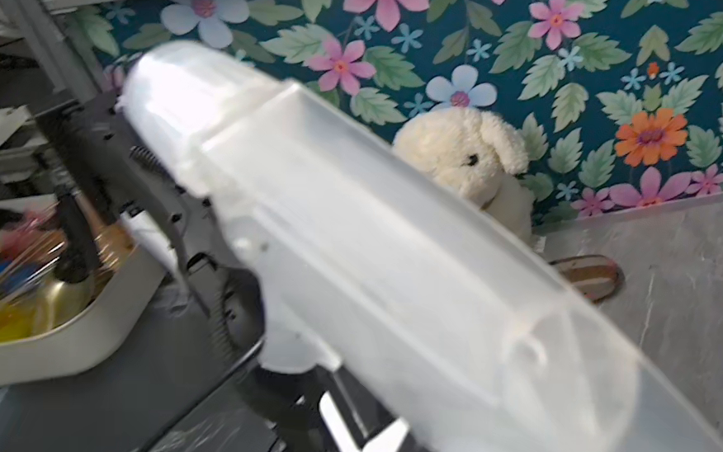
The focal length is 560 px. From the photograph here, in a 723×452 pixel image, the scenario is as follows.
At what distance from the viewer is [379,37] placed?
2.055 ft

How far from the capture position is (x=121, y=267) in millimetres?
771

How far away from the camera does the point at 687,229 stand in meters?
0.656

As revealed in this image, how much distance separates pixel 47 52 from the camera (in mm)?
651

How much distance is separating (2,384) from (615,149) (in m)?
0.780

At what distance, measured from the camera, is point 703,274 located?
60.7 centimetres

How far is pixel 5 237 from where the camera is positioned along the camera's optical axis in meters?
0.886

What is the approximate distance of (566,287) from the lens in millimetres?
70

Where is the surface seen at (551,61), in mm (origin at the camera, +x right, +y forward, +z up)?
(227, 619, 183)

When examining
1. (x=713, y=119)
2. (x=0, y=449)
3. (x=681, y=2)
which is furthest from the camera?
(x=0, y=449)

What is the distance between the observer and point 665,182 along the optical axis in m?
0.717

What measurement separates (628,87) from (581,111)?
0.066 m

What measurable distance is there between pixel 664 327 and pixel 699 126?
0.266m

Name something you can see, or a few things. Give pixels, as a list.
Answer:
- clear nozzle [385,262]

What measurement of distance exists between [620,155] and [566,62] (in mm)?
164

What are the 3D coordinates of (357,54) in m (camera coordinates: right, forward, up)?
(-0.001, 0.642, 0.185)

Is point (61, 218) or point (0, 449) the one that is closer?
point (61, 218)

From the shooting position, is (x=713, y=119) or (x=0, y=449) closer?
(x=713, y=119)
